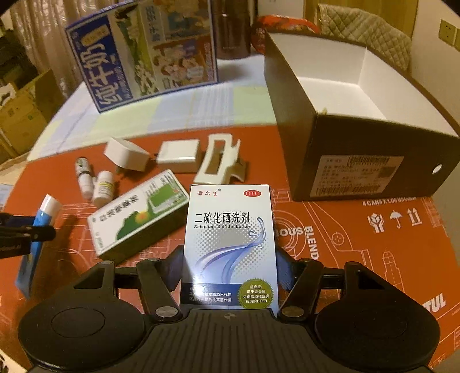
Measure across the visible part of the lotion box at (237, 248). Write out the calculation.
Actual span ~ 5.6 cm
Edge pixels: (184, 246), (276, 250)
Span in pixels = sqrt((276 - 184)**2 + (250 - 246)**2) = 92 px
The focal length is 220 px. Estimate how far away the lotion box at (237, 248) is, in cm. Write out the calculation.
Distance from the camera = focal length * actual span / span in pixels = 220 * 5.6 / 92 = 13.4 cm
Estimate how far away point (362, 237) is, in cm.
20.4
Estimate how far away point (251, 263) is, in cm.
12.2
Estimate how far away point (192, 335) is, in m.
0.05
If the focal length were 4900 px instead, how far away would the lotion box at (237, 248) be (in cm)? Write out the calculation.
Distance from the camera = focal length * actual span / span in pixels = 4900 * 5.6 / 92 = 298.3 cm
